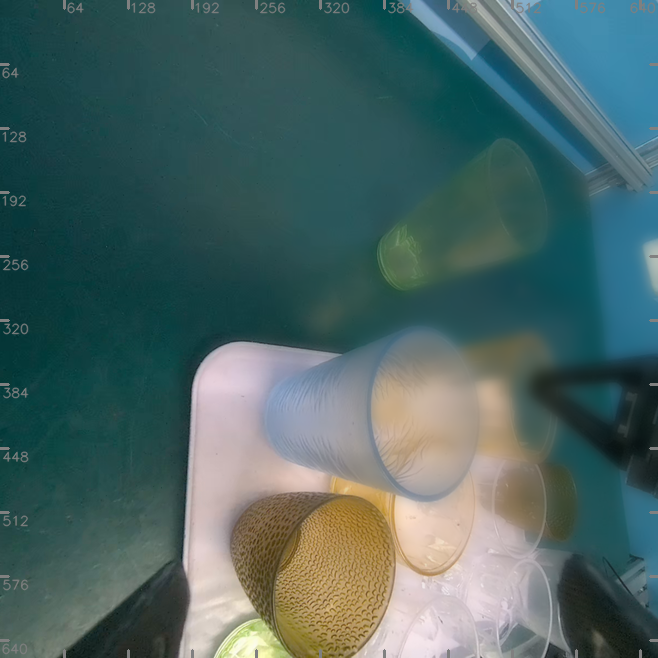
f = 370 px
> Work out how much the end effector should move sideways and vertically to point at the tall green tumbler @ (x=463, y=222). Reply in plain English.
Move the gripper 7.3 cm to the right and 5.1 cm up.
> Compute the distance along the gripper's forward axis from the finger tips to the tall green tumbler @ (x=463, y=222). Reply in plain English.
23.5 cm forward.
